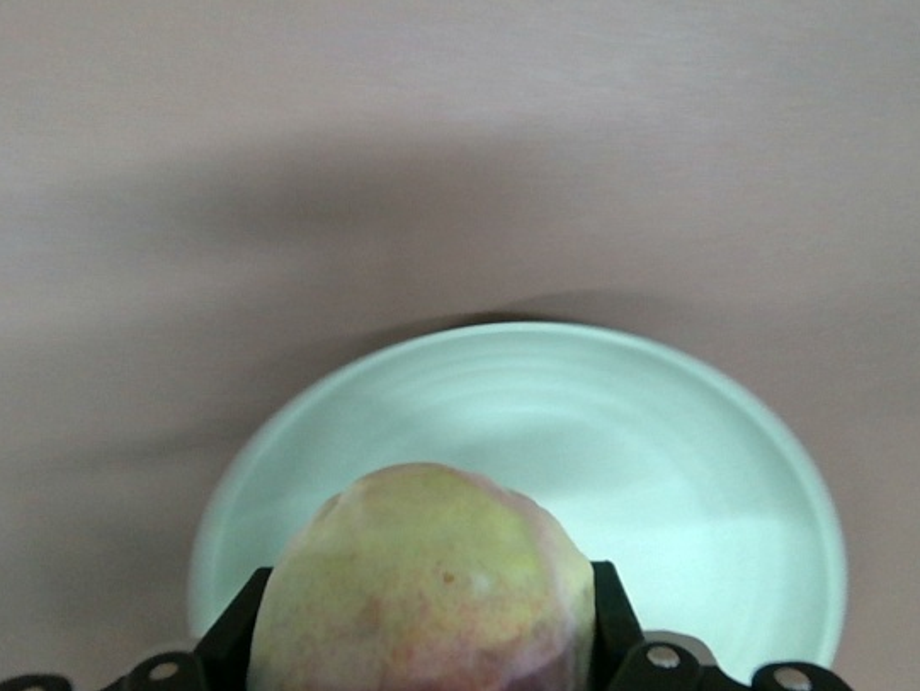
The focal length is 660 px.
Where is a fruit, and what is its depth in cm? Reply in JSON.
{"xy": [427, 623], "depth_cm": 10.6}
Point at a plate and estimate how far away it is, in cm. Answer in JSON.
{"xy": [672, 477], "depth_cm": 24.0}
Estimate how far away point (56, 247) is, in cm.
21.9
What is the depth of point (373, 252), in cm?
21.9
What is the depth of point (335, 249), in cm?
21.9
